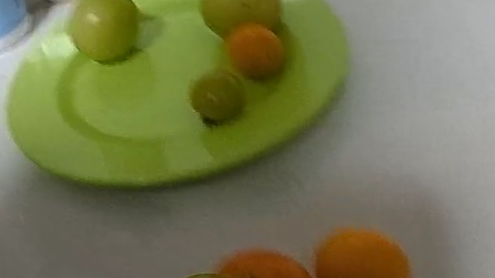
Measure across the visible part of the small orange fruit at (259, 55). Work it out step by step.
Physical size ≈ 3.7 cm
Endpoints: (233, 29), (278, 73)
Size in the image = √((278 - 233)² + (73 - 29)²) = 63 px
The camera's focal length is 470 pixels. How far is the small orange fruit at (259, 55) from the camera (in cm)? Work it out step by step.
Distance = focal length × physical size / size in the image = 470 × 3.7 / 63 = 27.6 cm
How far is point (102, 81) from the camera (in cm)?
30.3
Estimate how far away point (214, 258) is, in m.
0.21
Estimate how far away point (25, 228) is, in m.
0.24
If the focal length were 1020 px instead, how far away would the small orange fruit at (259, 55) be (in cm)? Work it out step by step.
Distance = focal length × physical size / size in the image = 1020 × 3.7 / 63 = 59.9 cm
